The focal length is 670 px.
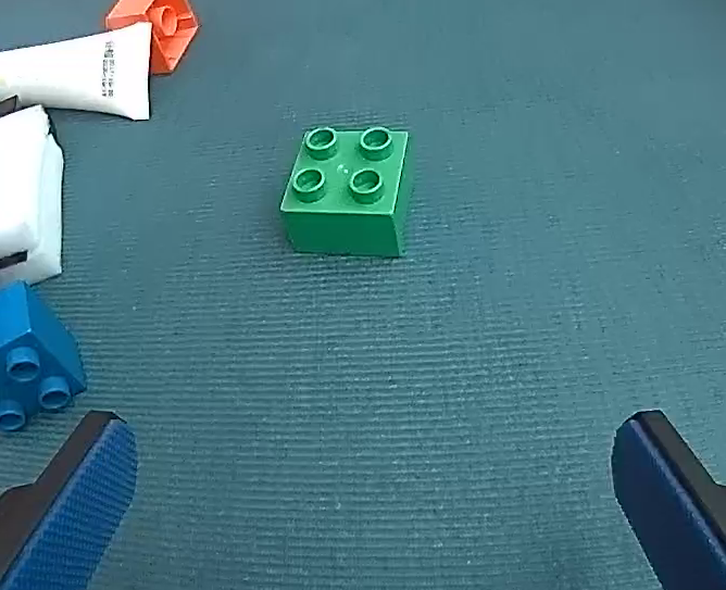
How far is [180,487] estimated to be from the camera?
15.5 centimetres

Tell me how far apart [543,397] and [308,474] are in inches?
2.29

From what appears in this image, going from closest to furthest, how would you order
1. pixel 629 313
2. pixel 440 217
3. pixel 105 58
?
pixel 629 313 < pixel 440 217 < pixel 105 58

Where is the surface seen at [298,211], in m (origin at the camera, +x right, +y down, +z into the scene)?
(-0.017, -0.022, 0.176)

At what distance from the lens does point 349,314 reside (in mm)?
176

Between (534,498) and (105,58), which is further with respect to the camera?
(105,58)

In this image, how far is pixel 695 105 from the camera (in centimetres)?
19.8

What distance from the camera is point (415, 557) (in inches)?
5.40

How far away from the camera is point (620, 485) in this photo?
0.364ft

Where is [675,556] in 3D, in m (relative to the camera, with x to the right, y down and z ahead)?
(0.046, 0.040, 0.087)

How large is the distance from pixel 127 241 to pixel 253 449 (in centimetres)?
8.6

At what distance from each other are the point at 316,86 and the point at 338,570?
16.6 centimetres

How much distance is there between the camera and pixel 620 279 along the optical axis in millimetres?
166

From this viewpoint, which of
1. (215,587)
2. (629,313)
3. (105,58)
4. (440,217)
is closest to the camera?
(215,587)

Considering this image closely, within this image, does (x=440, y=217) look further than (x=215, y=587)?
Yes

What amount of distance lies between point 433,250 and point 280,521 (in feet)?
0.27

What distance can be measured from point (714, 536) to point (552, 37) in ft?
0.67

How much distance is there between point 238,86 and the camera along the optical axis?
24.2cm

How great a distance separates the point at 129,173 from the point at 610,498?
18.4cm

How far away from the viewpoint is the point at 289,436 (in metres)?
0.16

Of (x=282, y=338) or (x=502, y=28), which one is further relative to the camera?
(x=502, y=28)

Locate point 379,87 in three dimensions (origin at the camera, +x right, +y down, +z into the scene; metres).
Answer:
(0.006, -0.073, 0.228)

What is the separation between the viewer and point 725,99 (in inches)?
7.78
